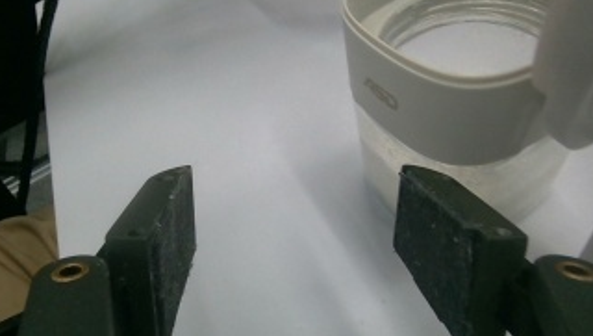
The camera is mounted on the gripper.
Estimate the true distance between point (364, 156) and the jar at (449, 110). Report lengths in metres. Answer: 0.099
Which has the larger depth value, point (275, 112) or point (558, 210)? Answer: point (275, 112)
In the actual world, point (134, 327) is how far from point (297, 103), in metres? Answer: 0.209
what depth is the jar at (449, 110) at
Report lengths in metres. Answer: 0.118
